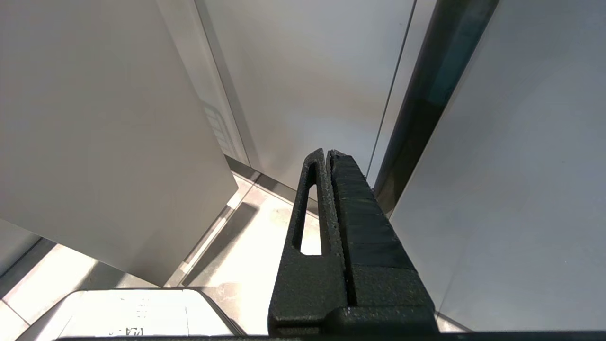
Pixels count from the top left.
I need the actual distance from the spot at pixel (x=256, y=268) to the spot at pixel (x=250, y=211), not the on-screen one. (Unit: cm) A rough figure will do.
10
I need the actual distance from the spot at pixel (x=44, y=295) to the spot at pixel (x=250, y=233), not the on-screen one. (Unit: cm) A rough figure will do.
38
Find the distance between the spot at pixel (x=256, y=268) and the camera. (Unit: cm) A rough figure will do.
55
